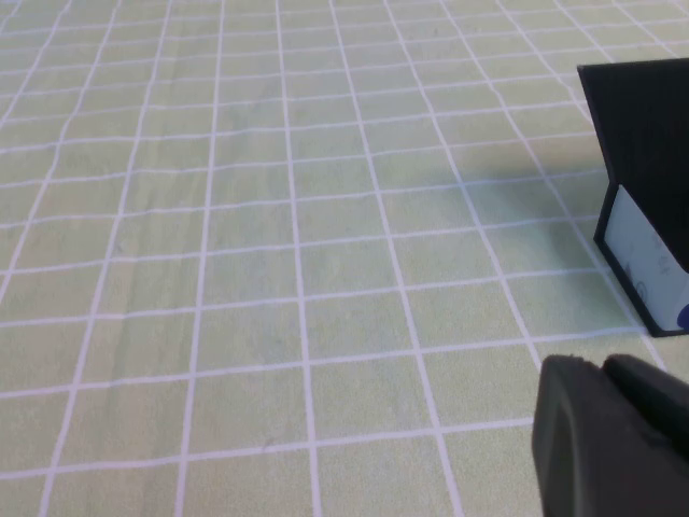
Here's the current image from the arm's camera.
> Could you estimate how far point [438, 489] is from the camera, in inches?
9.4 in
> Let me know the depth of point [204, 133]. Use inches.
17.2 in
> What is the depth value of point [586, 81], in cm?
29.7 cm
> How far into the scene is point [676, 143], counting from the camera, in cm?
29.3 cm
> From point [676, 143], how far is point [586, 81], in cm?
4.9 cm
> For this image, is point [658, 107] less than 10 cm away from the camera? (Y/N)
N
